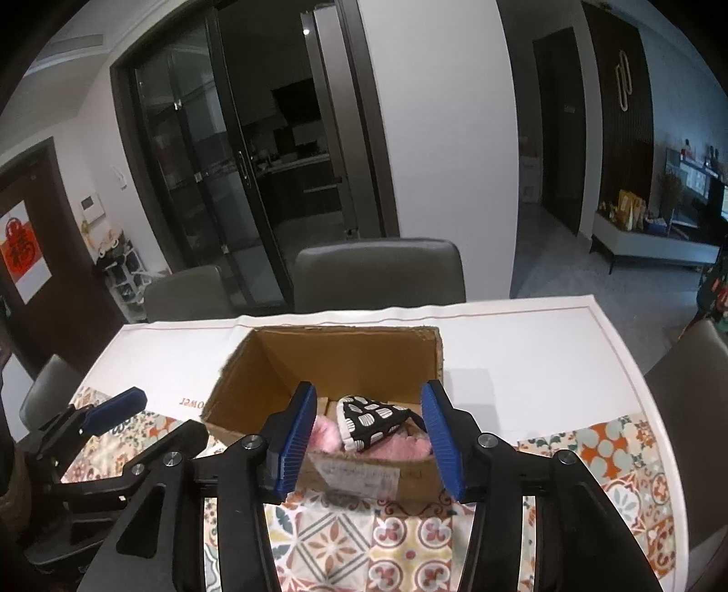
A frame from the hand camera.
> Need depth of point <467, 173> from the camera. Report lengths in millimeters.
1054 mm
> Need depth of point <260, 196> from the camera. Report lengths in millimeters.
1333 mm
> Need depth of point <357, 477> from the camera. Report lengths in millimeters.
216 mm
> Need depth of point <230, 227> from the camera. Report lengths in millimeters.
1498 mm
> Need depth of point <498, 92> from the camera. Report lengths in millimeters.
785 mm
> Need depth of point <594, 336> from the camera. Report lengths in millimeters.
388 mm
